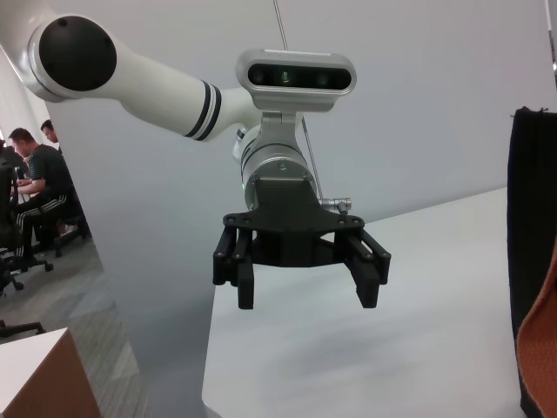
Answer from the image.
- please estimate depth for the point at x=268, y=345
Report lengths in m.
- 0.528 m or so.
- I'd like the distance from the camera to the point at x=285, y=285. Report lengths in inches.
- Looks like 26.8 in.
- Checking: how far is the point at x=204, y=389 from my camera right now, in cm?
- Estimated at 47.6 cm.
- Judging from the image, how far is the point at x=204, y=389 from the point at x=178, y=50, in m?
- Around 0.531 m, point to point.
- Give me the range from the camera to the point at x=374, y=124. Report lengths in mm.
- 852 mm.
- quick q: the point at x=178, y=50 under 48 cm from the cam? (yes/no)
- No
